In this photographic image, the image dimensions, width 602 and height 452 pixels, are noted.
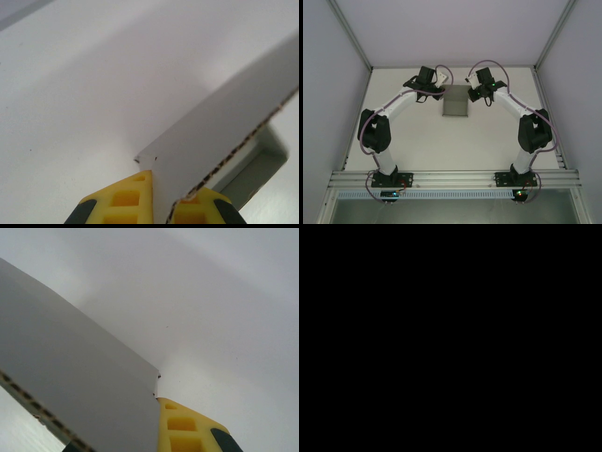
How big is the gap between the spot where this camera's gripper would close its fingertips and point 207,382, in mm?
151

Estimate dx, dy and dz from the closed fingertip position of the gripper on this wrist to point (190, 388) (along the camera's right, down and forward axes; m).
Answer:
(0.049, 0.024, 0.131)

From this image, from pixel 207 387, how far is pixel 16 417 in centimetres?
23.6

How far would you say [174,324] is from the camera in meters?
0.242

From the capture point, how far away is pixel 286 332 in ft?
0.776

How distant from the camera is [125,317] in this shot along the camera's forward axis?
0.245 meters

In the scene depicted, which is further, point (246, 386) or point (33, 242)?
point (33, 242)

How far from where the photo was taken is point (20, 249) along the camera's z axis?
269 mm

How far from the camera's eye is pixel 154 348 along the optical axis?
0.773ft

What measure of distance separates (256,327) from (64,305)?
25.9 centimetres

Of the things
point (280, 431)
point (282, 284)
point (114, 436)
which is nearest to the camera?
point (114, 436)

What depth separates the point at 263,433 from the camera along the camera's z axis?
21.2cm

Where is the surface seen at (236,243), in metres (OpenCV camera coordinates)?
(0.127, -0.142, 0.265)

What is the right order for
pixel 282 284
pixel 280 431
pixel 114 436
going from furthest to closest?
pixel 282 284, pixel 280 431, pixel 114 436

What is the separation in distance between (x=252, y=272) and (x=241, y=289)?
32mm

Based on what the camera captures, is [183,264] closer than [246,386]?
No

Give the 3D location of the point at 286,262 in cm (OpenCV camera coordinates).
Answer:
(19.3, -11.0, 25.7)

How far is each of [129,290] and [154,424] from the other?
0.701ft

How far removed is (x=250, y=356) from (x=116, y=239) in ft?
0.820

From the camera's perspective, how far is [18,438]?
0.706 feet

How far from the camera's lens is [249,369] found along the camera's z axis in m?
0.228

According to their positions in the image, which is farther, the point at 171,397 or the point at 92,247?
the point at 92,247

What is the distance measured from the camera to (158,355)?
234 mm

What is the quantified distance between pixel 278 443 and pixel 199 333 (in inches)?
6.13

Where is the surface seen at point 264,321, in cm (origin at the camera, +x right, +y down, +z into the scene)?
(15.2, -2.4, 24.0)

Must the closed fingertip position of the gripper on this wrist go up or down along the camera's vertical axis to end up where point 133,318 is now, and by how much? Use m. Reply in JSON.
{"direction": "up", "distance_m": 0.065}

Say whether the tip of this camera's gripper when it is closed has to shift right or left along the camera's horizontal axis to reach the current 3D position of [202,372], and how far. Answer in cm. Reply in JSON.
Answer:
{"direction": "right", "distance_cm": 6.4}
